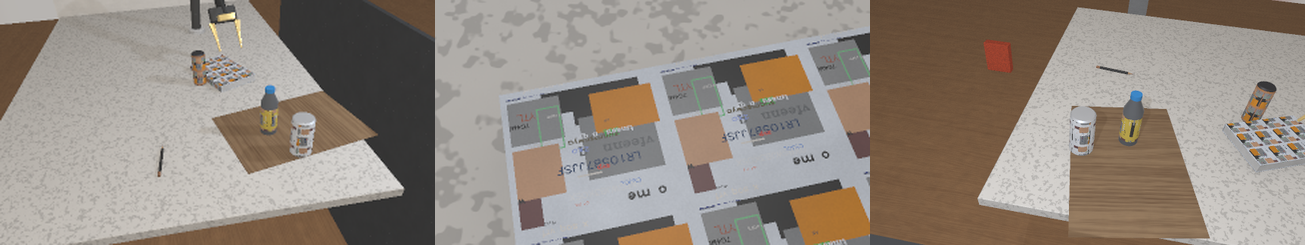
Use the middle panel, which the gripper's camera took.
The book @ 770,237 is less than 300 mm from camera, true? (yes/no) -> Yes
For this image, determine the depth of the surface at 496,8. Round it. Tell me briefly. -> The depth of the surface at 496,8 is 29 cm.
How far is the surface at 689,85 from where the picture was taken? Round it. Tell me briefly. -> The surface at 689,85 sits 23 cm from the camera.
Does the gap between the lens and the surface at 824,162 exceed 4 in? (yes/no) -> Yes
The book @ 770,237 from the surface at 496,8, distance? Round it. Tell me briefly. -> The 3D distance between the book @ 770,237 and the surface at 496,8 comes to 18 cm.
